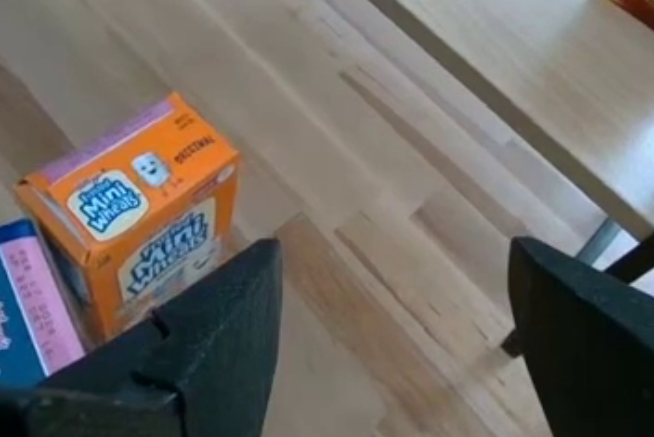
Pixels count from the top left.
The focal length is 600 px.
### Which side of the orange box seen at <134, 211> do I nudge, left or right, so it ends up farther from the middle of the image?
right

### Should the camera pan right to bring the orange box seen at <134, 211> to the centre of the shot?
no

